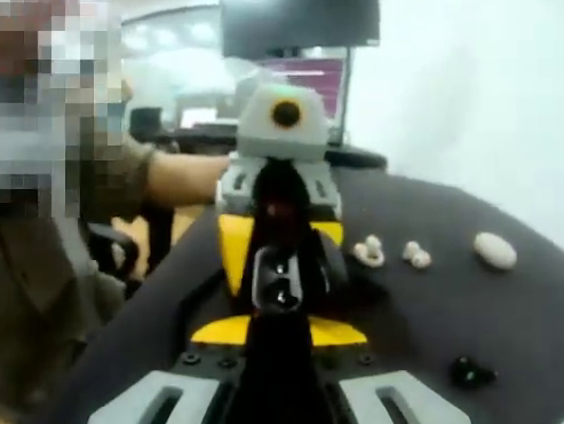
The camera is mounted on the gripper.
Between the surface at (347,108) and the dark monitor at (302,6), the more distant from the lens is the surface at (347,108).
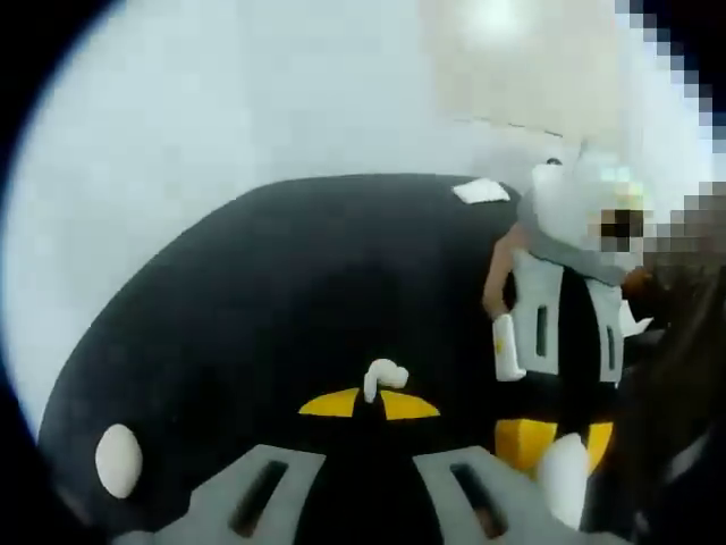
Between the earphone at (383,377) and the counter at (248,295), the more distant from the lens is the counter.
